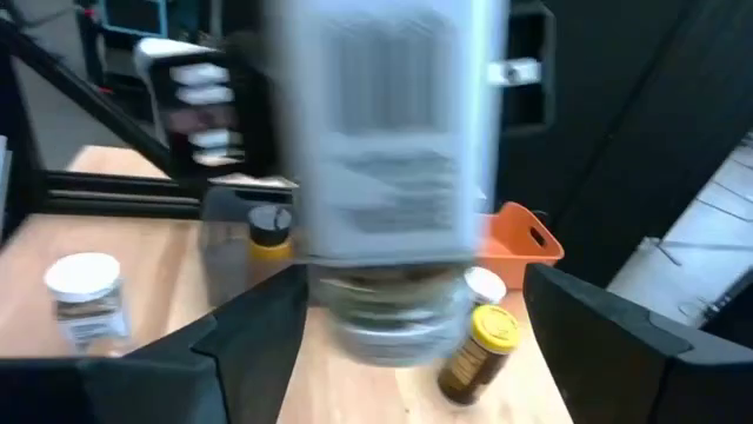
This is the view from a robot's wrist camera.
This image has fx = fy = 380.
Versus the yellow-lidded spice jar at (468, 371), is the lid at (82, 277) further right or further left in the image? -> left
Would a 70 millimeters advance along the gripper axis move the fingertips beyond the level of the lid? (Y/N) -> N
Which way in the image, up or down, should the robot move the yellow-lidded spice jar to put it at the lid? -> up
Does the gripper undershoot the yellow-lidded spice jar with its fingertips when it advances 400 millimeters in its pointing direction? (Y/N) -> N
